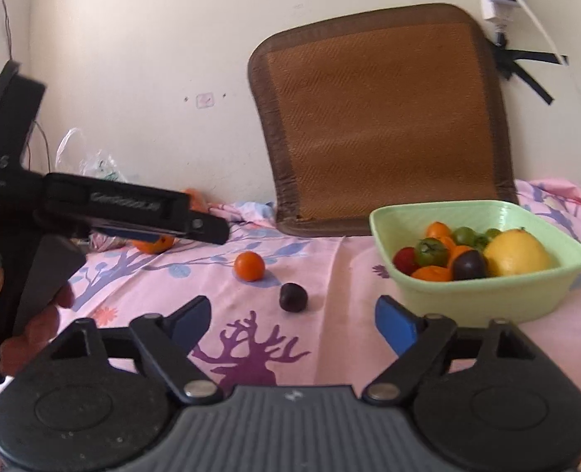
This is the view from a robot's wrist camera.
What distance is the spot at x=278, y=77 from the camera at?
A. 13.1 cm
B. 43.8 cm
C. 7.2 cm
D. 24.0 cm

B. 43.8 cm

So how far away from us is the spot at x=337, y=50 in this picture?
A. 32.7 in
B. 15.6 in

B. 15.6 in

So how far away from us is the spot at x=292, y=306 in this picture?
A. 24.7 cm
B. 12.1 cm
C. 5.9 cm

A. 24.7 cm

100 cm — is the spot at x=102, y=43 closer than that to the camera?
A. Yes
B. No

A. Yes

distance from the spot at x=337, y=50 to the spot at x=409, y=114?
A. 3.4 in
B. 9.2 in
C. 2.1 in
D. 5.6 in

D. 5.6 in

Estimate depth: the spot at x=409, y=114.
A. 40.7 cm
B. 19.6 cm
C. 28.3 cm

A. 40.7 cm

